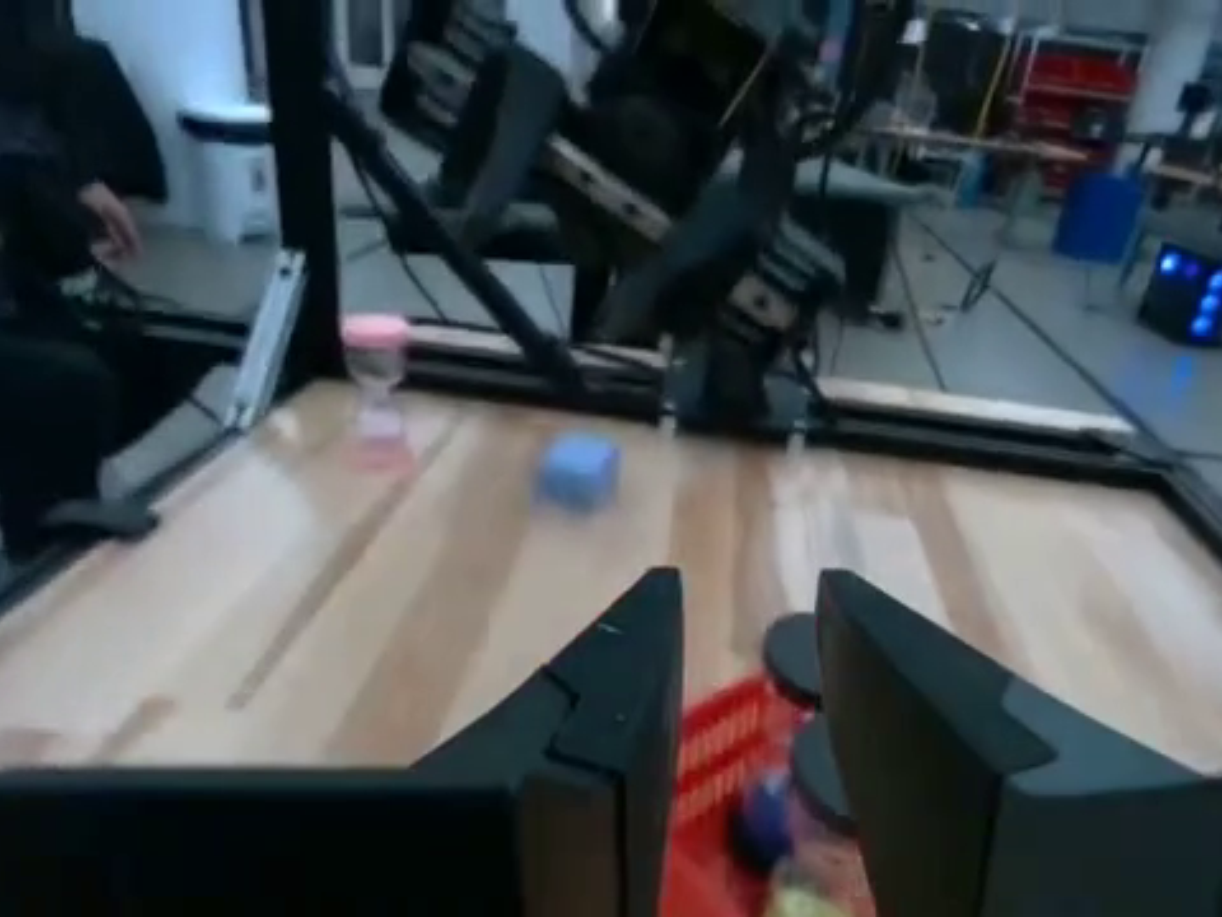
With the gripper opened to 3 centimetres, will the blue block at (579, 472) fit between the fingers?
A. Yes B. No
B.
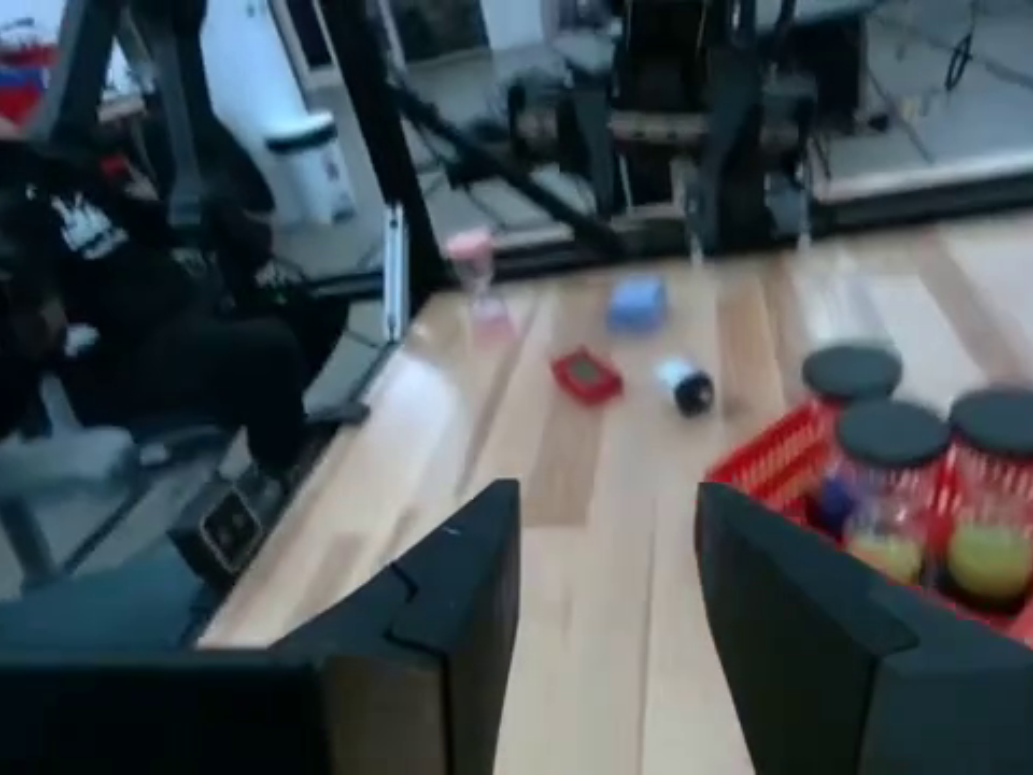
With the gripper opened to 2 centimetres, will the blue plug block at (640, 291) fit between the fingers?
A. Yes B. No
B.
